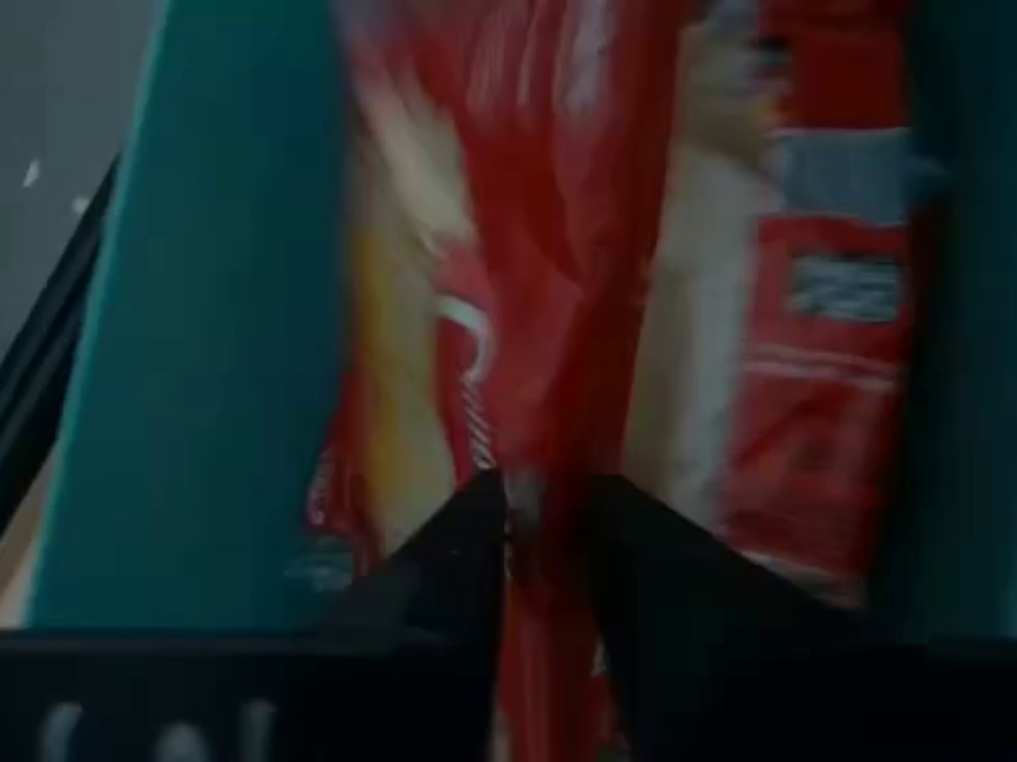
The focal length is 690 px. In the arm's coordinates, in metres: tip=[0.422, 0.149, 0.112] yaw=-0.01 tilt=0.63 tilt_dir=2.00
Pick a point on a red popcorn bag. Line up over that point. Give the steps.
Red popcorn bag: pixel (520, 458)
Going straight down, the gripper lands at: (555, 508)
Gap right in the picture ≈ -0.002 m
Gap up in the picture ≈ 0.007 m
Picture right, in the arm's axes = (cos(yaw), sin(yaw)) = (cos(-0.01), sin(-0.01)) = (1.000, -0.010)
Picture up, in the arm's axes = (-sin(yaw), cos(yaw)) = (0.010, 1.000)
Move = gap right × picture right + gap up × picture up = -0.002 × (1.000, -0.010) + 0.007 × (0.010, 1.000) = (-0.002, 0.007) m
New position = tip + move = (0.422, 0.149) + (-0.002, 0.007) = (0.420, 0.156) m
Distance to move = √((-0.002)² + 0.007²) = 0.007 m
Lined up before the move (within 0.02 m)? 0.007 < 0.02, so yes
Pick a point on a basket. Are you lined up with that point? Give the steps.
Basket: pixel (202, 318)
Going straight down, the gripper lands at: (555, 508)
Gap right in the picture ≈ -0.087 m
Gap up in the picture ≈ 0.046 m
Picture right, in the arm's axes = (cos(yaw), sin(yaw)) = (cos(-0.01), sin(-0.01)) = (1.000, -0.010)
Picture up, in the arm's axes = (-sin(yaw), cos(yaw)) = (0.010, 1.000)
Move = gap right × picture right + gap up × picture up = -0.087 × (1.000, -0.010) + 0.046 × (0.010, 1.000) = (-0.087, 0.047) m
New position = tip + move = (0.422, 0.149) + (-0.087, 0.047) = (0.335, 0.196) m
Distance to move = √((-0.087)² + 0.047²) = 0.099 m
Lined up (within 0.02 m)? 0.099 ≥ 0.02, so no
